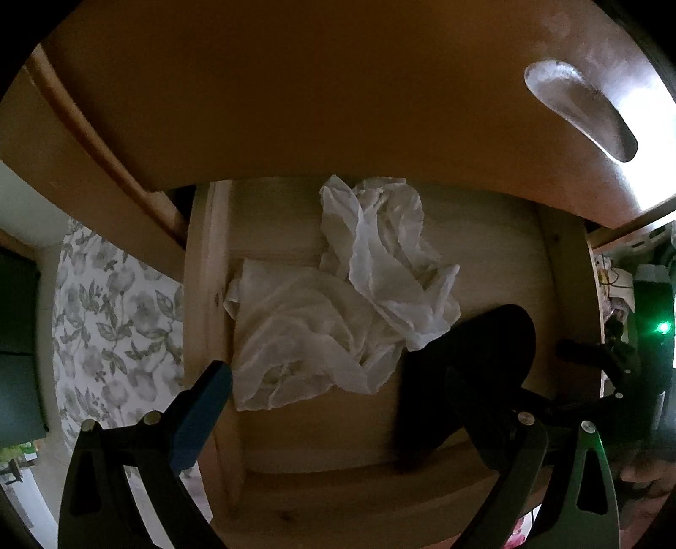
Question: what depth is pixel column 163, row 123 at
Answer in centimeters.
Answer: ~5.9 cm.

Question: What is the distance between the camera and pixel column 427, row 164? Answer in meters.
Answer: ~0.098 m.

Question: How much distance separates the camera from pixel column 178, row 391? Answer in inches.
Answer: ~12.1 in.

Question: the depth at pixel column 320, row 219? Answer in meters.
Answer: ~0.198 m.

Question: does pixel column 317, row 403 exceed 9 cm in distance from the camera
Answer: Yes.

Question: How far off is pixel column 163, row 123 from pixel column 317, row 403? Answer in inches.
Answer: ~7.1 in.

